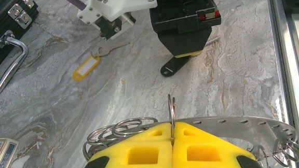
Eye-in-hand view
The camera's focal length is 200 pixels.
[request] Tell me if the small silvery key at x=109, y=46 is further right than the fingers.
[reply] nope
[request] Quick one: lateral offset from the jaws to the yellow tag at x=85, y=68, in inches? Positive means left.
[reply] +5.0
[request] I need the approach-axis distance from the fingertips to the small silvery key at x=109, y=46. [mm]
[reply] 230
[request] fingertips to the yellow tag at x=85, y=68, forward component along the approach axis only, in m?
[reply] 0.198
